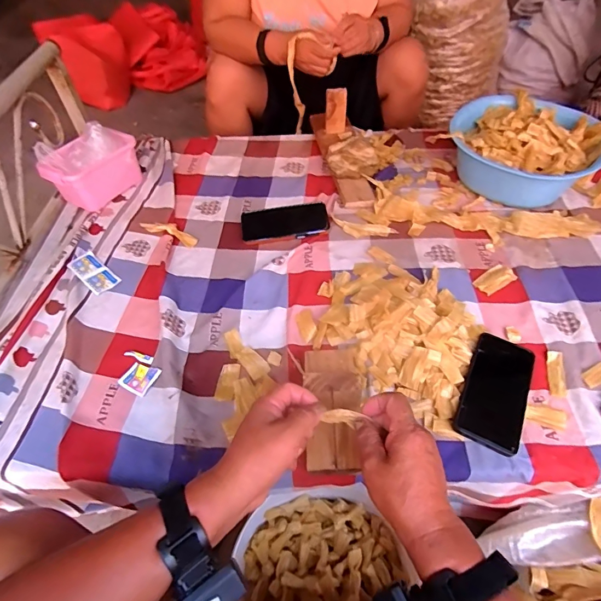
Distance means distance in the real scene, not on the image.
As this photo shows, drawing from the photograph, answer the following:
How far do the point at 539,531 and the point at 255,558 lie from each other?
43.4 cm

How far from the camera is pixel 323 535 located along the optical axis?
0.61 metres

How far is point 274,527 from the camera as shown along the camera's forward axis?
1.972 feet

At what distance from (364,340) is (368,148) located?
16.16 inches

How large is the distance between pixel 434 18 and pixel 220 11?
596mm

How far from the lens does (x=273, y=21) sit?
94.7 centimetres

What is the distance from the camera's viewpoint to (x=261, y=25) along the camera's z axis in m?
0.95

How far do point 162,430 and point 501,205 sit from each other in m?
0.69

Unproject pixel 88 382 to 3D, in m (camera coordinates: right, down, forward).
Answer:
(-0.302, 0.117, 0.574)

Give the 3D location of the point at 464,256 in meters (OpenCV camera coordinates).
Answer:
(0.280, -0.075, 0.687)

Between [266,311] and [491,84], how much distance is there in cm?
115.2

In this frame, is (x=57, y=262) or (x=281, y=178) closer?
(x=57, y=262)

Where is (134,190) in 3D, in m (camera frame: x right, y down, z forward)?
(-0.352, -0.233, 0.854)

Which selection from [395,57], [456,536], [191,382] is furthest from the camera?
[395,57]

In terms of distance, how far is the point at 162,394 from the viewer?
0.56 metres

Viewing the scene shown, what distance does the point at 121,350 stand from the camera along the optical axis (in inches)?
24.04

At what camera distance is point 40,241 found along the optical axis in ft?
2.51

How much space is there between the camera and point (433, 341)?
0.57 m

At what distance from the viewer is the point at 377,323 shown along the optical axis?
58.3 cm

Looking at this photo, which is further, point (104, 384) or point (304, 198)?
point (304, 198)

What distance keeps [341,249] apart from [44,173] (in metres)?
0.59

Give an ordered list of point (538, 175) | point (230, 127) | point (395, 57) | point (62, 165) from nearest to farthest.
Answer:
point (538, 175)
point (62, 165)
point (395, 57)
point (230, 127)
